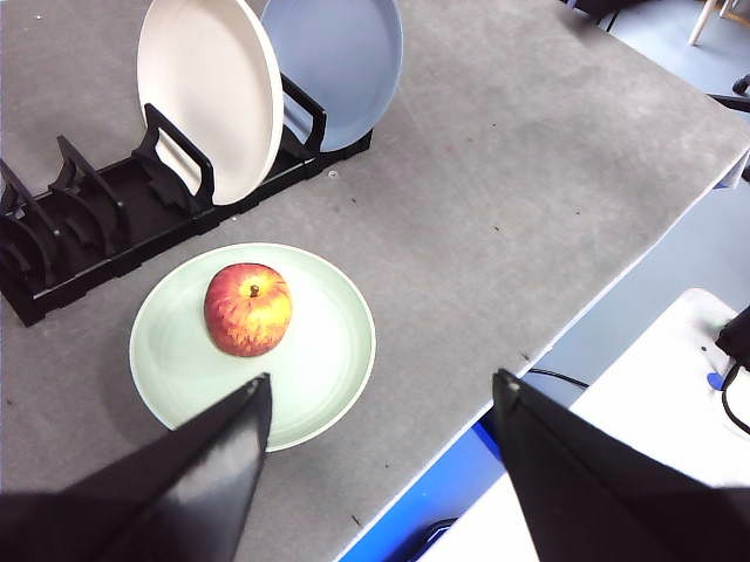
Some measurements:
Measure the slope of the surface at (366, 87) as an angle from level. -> roughly 58°
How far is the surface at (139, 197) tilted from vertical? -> roughly 89°
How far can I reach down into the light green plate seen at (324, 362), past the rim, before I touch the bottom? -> roughly 2.0cm
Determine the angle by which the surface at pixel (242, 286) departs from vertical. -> roughly 68°
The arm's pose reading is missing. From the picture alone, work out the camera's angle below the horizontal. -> roughly 55°
